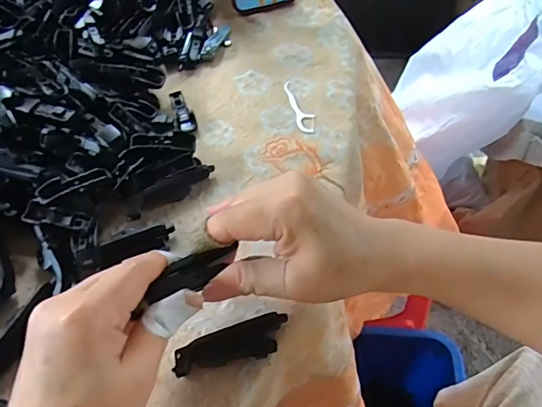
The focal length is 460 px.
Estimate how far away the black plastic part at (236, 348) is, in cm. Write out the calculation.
Edge pixels: (174, 359), (287, 319)
True size ≈ 7.5 cm
Size in the image = √((287 - 174)² + (359 - 319)²) = 120 px
Distance = focal length × true size / size in the image = 460 × 7.5 / 120 = 28.8 cm
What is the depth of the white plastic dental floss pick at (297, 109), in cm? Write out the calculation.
Edge pixels: (288, 81), (307, 134)
True size ≈ 5.2 cm
Size in the image = √((307 - 288)² + (134 - 81)²) = 56 px
Distance = focal length × true size / size in the image = 460 × 5.2 / 56 = 42.7 cm
